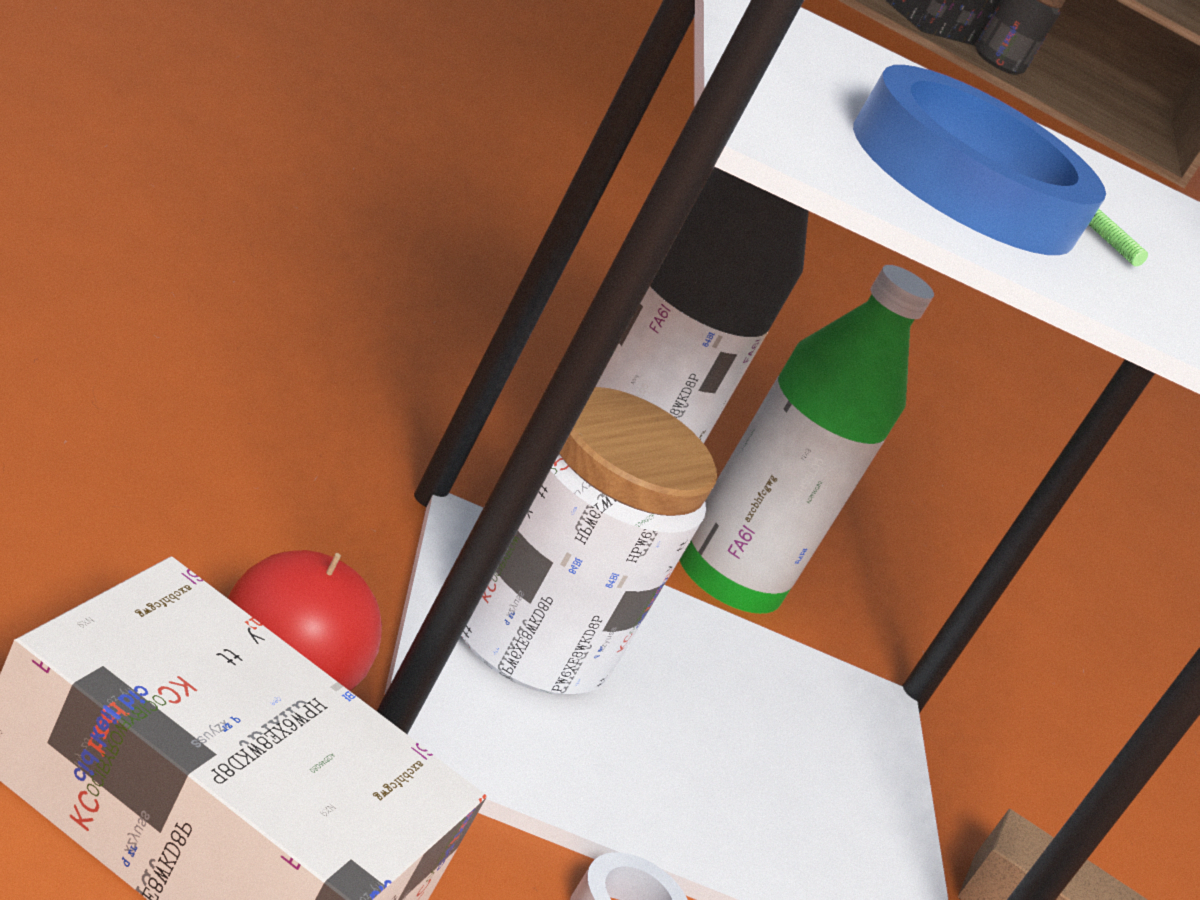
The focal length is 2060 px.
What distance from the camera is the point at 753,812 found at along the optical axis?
0.961 m

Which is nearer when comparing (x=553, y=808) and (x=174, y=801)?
(x=174, y=801)

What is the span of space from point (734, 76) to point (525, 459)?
172 mm

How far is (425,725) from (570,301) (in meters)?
0.501

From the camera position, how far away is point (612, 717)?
972 mm

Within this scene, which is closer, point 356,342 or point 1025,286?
point 1025,286

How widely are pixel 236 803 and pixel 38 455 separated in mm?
284

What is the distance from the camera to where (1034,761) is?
3.719 ft

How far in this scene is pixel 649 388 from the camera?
1048mm

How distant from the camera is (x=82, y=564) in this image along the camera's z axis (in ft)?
2.957

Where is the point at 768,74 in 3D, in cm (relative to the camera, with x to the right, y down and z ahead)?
(6.8, -15.1, 82.9)

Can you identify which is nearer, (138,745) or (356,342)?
(138,745)

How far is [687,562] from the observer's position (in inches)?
44.51

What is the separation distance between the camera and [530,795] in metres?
0.896

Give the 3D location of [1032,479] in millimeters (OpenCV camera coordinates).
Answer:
(305, 21, 1455)

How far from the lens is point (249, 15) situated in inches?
59.21

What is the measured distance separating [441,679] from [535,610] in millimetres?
53
